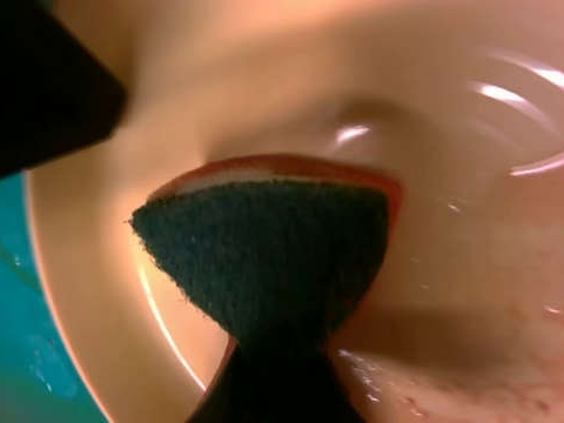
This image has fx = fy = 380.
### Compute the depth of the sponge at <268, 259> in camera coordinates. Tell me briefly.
Roughly 6.8 cm from the viewpoint.

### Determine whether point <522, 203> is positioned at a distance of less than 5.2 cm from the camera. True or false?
False

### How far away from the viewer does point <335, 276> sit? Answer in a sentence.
Point <335, 276> sits about 6.9 cm away.

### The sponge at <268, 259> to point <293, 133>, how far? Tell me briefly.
About 3.4 cm apart.

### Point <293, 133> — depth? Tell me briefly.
About 8.9 cm.

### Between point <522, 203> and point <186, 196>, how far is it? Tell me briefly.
Around 6.9 cm.

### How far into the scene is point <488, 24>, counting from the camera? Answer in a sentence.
It's 7.3 cm away.

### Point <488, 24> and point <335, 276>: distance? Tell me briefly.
Best guess: 5.7 cm.

